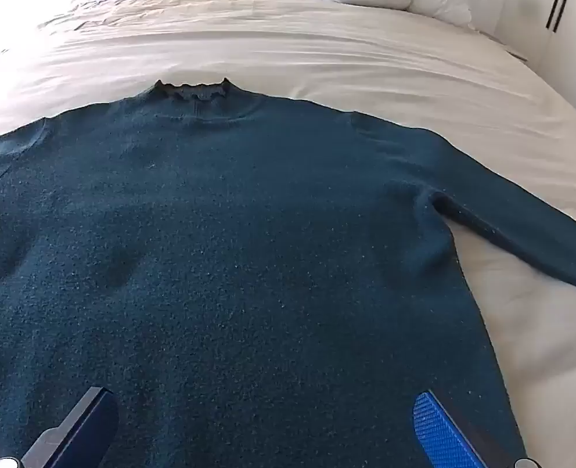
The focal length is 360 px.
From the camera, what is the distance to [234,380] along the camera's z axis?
0.617 feet

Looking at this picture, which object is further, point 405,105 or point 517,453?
point 405,105

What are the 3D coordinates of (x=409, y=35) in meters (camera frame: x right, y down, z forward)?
(0.331, -0.552, 0.843)

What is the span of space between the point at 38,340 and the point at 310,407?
0.178m

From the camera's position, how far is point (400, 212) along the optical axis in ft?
0.979

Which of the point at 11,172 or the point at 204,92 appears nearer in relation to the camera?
the point at 11,172

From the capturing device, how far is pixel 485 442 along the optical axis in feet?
0.228

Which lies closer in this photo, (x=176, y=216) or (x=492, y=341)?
(x=492, y=341)

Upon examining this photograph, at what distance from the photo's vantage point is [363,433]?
6.81 inches

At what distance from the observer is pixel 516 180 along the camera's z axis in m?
0.391

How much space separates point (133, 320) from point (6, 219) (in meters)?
0.181

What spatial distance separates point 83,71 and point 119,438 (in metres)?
0.577

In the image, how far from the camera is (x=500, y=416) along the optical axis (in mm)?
178

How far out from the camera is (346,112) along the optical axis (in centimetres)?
42.2

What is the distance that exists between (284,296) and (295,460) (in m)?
0.104

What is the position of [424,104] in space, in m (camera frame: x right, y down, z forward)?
(0.206, -0.203, 0.498)

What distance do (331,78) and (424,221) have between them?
0.320m

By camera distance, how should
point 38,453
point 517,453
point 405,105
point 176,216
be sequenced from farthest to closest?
point 405,105, point 176,216, point 517,453, point 38,453

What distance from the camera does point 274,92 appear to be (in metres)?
0.452

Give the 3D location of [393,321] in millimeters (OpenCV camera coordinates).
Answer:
(70, 56, 225)

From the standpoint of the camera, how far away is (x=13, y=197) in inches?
10.87

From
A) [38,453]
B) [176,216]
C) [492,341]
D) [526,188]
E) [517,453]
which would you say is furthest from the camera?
[526,188]

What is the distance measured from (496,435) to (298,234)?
0.649 ft
